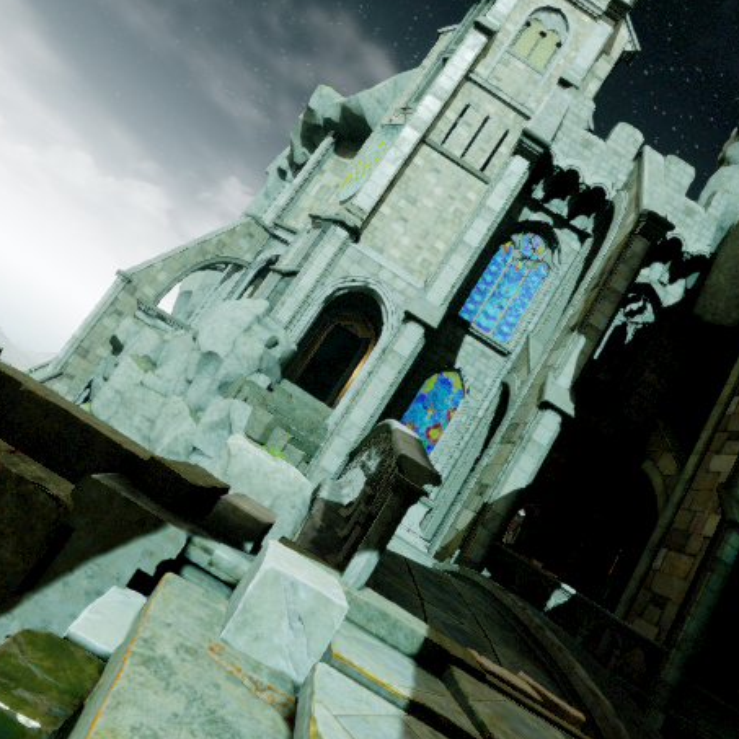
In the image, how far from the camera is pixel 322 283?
19315 mm

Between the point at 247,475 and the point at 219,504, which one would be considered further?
the point at 247,475

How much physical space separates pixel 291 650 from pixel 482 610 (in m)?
5.20

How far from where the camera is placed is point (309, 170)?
27.4 meters

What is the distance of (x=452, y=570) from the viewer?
11.0m

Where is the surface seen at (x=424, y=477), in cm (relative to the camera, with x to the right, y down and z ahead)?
(42, 81, 388)

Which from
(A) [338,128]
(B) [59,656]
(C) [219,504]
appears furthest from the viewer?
(A) [338,128]

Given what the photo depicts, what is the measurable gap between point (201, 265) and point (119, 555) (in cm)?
2338

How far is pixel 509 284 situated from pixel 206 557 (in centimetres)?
2517

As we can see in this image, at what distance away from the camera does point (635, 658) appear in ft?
44.3

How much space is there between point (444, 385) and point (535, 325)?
8.71 metres

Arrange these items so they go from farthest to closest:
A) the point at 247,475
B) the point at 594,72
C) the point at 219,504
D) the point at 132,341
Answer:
1. the point at 594,72
2. the point at 132,341
3. the point at 247,475
4. the point at 219,504

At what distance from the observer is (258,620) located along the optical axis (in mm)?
2739

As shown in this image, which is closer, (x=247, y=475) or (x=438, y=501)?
(x=247, y=475)

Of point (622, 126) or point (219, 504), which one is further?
point (622, 126)

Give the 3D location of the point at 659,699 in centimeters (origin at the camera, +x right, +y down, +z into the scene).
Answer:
(719, 815, 1240)

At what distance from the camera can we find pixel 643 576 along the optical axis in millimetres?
14924

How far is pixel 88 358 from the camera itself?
23.0 m

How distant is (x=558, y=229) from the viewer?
20.7 m

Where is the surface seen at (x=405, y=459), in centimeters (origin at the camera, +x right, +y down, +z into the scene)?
(27, 67, 389)

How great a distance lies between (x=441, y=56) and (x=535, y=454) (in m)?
18.0

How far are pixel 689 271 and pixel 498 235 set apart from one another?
7942 millimetres

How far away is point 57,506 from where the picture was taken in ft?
10.9
